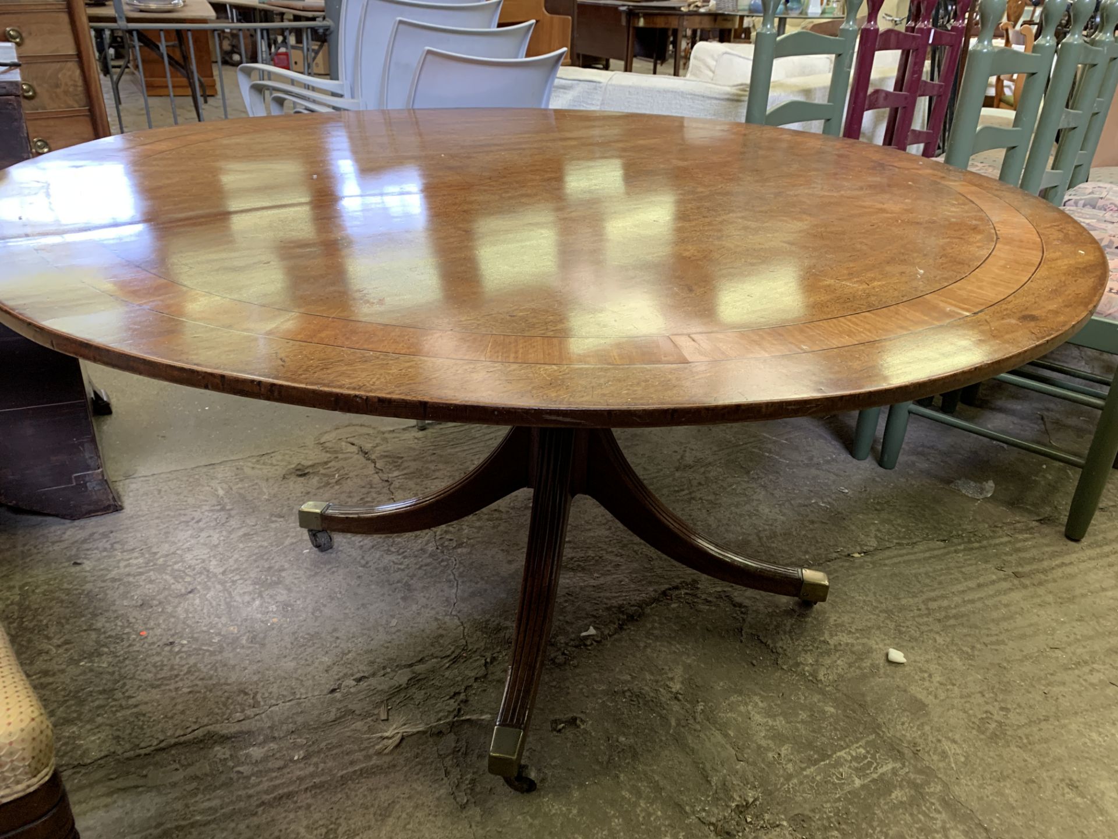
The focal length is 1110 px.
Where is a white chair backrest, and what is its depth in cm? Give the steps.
Location: (483, 81)
Endpoints: (411, 83), (555, 77)
Apparent size = sqrt((555 - 411)^2 + (83 - 77)^2) = 144 px
True size: about 47.4 cm
Distance = focal length * true size / apparent size = 1110 * 47.4 / 144 = 365.4 cm
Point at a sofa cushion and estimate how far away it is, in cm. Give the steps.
Location: (781, 67)
Endpoints: (714, 70), (833, 63)
Apparent size = sqrt((833 - 714)^2 + (70 - 63)^2) = 119 px
True size: about 45.6 cm
Distance = focal length * true size / apparent size = 1110 * 45.6 / 119 = 425.3 cm
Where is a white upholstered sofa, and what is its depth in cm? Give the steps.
Location: (711, 85)
Endpoints: (554, 88), (892, 78)
Apparent size = sqrt((892 - 554)^2 + (88 - 78)^2) = 338 px
True size: about 123.5 cm
Distance = focal length * true size / apparent size = 1110 * 123.5 / 338 = 405.6 cm
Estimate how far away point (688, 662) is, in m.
2.575
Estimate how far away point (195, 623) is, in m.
2.631
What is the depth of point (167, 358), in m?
1.732
